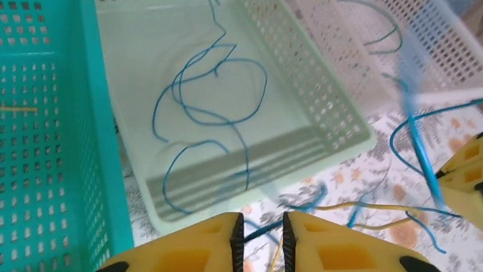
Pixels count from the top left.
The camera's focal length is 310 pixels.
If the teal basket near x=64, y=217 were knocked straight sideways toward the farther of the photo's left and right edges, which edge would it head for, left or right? right
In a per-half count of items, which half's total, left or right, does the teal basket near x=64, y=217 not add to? right
